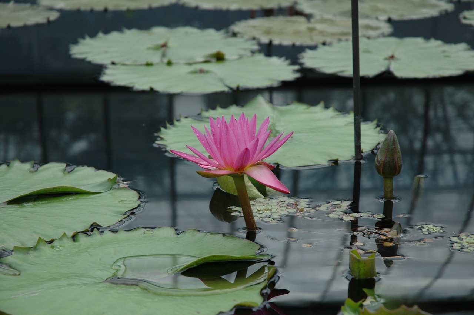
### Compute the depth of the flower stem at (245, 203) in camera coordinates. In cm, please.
Around 85.4 centimeters.

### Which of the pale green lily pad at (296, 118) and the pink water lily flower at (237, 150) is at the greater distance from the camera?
The pale green lily pad, it's more distant.

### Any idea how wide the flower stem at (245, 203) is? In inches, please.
I'd put it at 0.5 inches.

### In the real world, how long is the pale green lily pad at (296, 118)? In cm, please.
36.0 centimeters or so.

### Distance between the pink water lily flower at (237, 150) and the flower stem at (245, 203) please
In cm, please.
Close to 7.7 centimeters.

